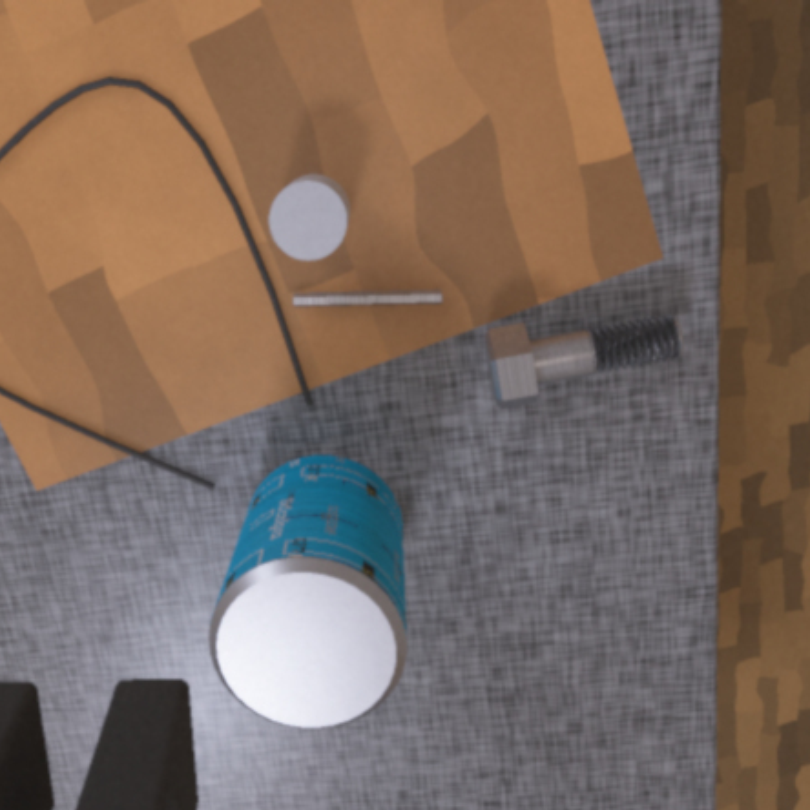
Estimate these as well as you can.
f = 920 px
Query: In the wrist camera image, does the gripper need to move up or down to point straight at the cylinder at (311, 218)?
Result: up
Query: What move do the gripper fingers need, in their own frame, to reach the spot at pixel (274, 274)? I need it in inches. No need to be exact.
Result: right: 0, up: 0 and forward: 12
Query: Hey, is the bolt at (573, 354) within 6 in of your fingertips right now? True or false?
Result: False.
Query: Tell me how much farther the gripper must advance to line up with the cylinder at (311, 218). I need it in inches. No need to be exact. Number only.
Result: 11
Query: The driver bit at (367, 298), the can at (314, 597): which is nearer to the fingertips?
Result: can
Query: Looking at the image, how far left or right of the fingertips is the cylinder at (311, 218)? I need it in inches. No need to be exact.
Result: right: 1
